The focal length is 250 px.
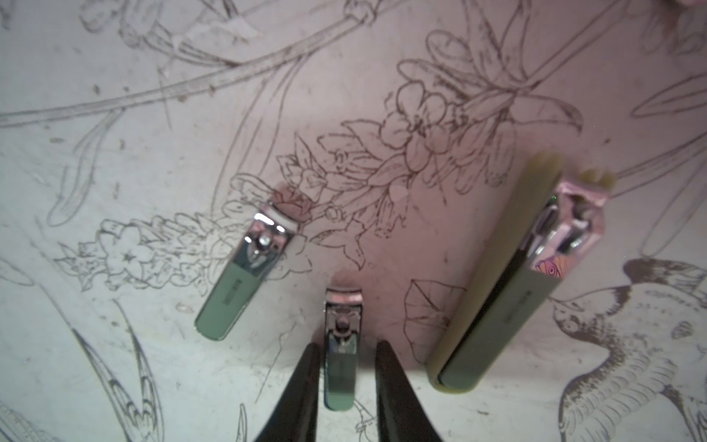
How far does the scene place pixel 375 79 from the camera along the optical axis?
0.223ft

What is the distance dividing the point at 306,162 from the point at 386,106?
27mm

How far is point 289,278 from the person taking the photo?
0.087 meters

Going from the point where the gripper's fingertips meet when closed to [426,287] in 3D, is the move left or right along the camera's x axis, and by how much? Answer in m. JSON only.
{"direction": "right", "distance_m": 0.027}

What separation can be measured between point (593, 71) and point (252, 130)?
0.096m

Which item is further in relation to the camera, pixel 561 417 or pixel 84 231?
pixel 561 417

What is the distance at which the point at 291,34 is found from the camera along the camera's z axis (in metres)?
0.065

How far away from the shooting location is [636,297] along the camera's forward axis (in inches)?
3.49

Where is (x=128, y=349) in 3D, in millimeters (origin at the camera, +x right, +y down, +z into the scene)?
(-86, 49, 97)

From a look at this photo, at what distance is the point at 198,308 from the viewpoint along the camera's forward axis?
0.091 m

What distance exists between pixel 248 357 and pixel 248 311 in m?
0.020

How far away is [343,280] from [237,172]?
0.156 ft

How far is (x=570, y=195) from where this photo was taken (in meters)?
0.065

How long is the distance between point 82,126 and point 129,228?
0.030 m

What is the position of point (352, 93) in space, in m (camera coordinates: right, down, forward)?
(0.001, -0.032, 0.069)

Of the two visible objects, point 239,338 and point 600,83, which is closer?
point 600,83

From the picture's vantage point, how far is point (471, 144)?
73 millimetres

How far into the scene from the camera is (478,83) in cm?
6.8

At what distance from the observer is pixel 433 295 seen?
0.089 meters

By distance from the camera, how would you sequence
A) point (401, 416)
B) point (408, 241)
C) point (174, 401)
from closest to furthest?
1. point (401, 416)
2. point (408, 241)
3. point (174, 401)

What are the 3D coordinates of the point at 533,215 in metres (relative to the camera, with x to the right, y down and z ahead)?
(0.052, 0.000, 0.069)

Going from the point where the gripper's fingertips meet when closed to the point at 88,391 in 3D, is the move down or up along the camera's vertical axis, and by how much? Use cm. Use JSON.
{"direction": "down", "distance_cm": 1.8}

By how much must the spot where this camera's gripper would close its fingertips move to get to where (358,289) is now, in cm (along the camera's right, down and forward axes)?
(0.3, -2.6, -0.8)

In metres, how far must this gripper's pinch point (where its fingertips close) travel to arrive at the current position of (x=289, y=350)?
0.023

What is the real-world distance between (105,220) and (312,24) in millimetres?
86

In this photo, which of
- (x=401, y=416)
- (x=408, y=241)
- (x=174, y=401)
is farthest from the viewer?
(x=174, y=401)

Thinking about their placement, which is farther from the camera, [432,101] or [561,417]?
[561,417]
